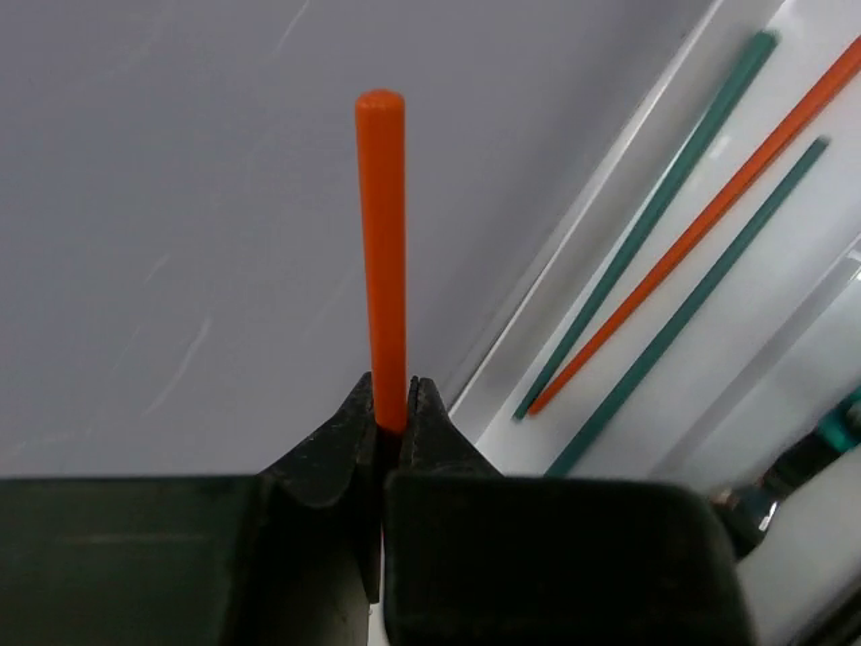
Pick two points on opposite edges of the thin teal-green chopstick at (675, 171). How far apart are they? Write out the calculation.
Actual span ≈ 18.4 cm
Endpoints: (514, 415), (769, 32)
Span in pixels = √((769 − 514)² + (415 − 32)²) = 460 px
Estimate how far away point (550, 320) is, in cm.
24.7
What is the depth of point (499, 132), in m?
0.241
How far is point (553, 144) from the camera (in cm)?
25.6
